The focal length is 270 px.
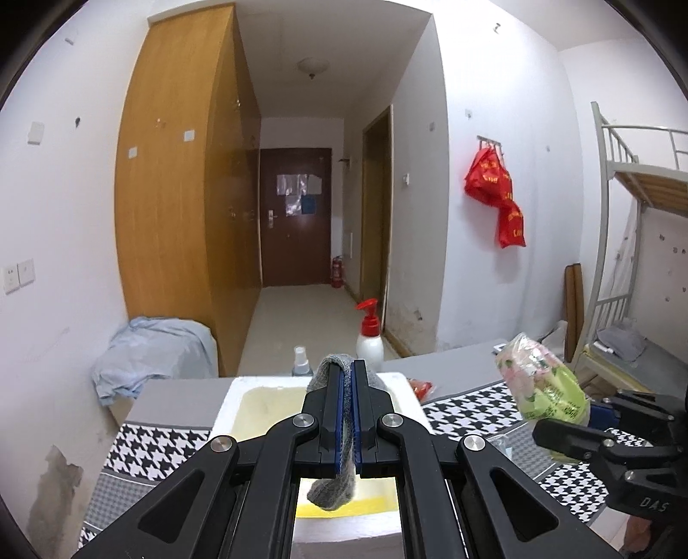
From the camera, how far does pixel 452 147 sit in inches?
46.89

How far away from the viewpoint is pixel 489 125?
1179 mm

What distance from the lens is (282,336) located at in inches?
92.06

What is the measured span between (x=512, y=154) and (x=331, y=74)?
192.4 centimetres

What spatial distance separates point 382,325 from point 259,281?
6.593 feet

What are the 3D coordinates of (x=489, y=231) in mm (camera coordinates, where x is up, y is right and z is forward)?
(406, 864, 1389)

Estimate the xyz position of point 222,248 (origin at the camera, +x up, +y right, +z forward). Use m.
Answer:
(0.325, -0.794, 1.543)

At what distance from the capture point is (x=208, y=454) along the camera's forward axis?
0.197 ft

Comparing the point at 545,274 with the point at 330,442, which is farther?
the point at 545,274

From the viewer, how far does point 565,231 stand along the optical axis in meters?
1.57

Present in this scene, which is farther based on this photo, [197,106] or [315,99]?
[315,99]

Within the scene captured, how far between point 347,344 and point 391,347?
373 millimetres

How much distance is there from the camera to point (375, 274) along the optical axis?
2.92 metres

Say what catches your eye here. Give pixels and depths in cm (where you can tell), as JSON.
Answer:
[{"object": "small spray bottle", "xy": [300, 363], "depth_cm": 39.0}, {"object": "bunk bed", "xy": [605, 229]}, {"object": "grey knitted sock", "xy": [333, 489], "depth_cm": 9.2}, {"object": "white foam box", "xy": [229, 406], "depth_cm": 21.0}]

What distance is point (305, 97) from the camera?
252.6 centimetres

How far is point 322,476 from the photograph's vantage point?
65 mm

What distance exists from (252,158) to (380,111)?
159.9 centimetres

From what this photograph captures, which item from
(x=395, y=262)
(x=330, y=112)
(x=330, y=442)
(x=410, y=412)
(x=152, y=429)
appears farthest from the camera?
(x=330, y=112)
